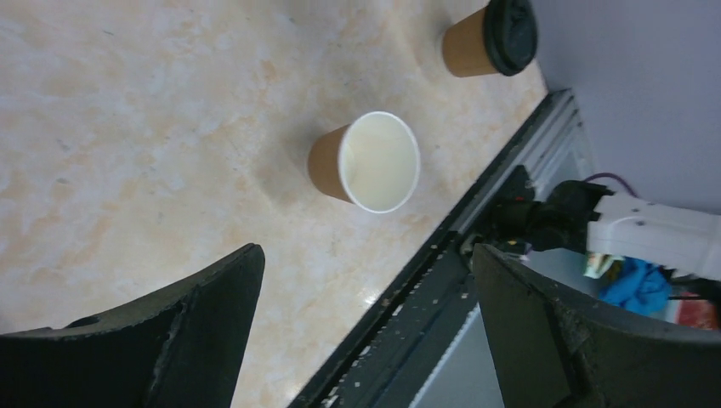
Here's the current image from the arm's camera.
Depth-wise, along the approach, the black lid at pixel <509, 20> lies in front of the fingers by three hundred twenty-nine millimetres.
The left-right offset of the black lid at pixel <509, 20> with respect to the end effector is one hundred fifty-six millimetres to the right.
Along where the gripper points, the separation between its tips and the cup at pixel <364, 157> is two hundred sixteen millimetres.
